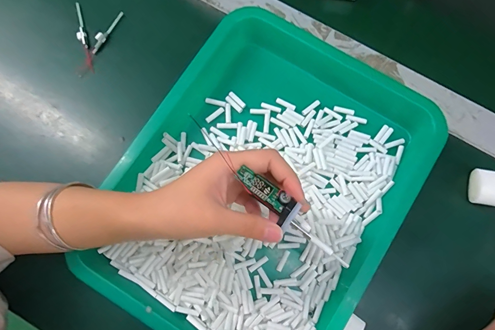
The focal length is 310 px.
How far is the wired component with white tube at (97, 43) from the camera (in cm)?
35.4
